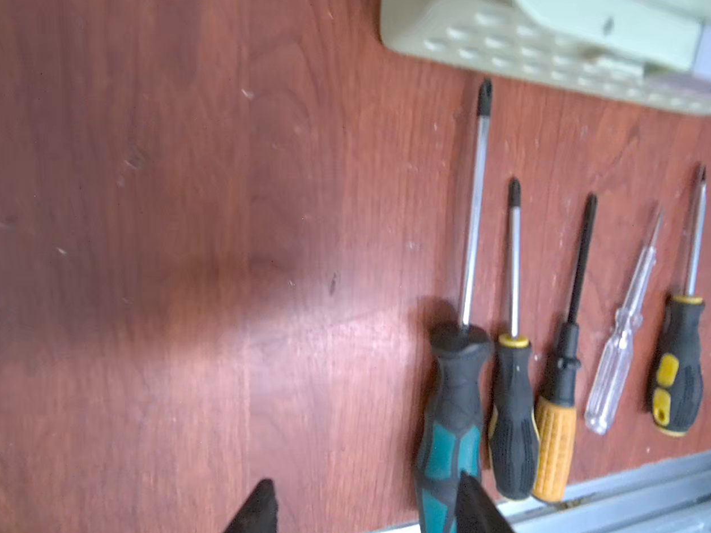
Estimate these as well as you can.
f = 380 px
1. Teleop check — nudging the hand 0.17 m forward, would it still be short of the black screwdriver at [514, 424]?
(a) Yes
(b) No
(b) No
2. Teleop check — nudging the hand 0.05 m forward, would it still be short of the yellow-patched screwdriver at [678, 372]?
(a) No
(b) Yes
(b) Yes
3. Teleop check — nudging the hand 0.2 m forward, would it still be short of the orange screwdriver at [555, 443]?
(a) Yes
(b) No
(b) No
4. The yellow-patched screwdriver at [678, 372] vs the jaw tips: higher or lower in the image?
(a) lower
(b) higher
(b) higher
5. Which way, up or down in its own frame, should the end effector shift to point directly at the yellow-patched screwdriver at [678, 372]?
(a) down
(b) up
(a) down
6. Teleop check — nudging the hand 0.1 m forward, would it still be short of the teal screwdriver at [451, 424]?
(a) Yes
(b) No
(b) No
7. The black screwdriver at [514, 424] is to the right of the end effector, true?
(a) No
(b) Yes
(b) Yes
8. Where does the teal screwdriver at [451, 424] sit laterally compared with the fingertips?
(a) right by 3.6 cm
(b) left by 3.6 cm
(a) right by 3.6 cm
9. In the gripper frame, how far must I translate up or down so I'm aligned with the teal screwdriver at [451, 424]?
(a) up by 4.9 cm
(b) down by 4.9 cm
(b) down by 4.9 cm
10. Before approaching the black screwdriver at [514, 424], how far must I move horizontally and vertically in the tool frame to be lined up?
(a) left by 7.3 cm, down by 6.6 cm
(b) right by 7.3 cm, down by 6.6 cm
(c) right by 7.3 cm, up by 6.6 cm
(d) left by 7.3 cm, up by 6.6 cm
(b) right by 7.3 cm, down by 6.6 cm
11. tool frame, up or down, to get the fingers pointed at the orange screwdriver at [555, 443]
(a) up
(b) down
(b) down
